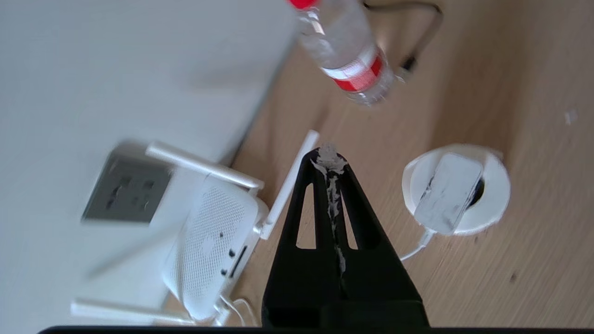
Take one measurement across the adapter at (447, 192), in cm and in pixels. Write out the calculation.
Physical size ≈ 3.3 cm
Edge pixels: (429, 183), (468, 203)
Apparent size = √((468 − 429)² + (203 − 183)²) = 44 px
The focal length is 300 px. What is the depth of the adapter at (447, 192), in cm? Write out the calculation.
Distance from the camera = focal length × physical size ÷ apparent size = 300 × 3.3 ÷ 44 = 22.5 cm
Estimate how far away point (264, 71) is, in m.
0.468
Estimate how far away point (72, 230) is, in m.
0.368
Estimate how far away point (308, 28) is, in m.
0.293
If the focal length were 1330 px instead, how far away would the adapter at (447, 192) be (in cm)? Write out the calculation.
Distance from the camera = focal length × physical size ÷ apparent size = 1330 × 3.3 ÷ 44 = 99.8 cm
